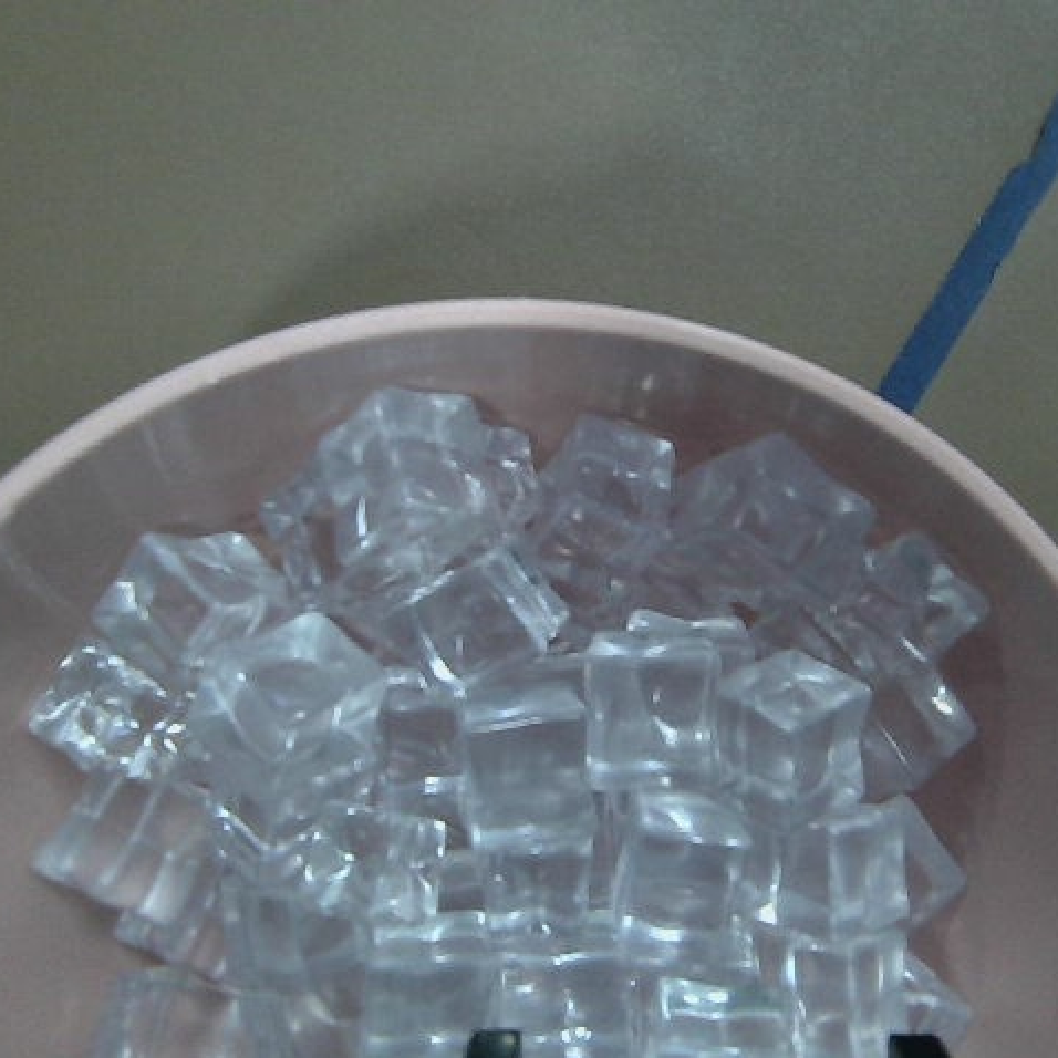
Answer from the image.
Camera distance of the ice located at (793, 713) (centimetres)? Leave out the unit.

17

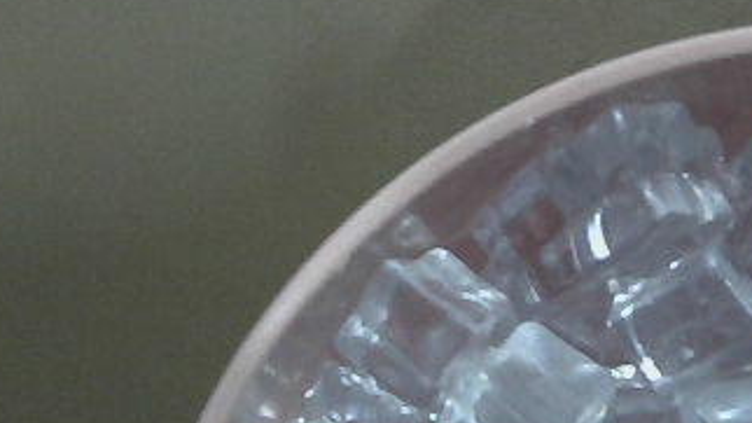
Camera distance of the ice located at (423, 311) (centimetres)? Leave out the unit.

19

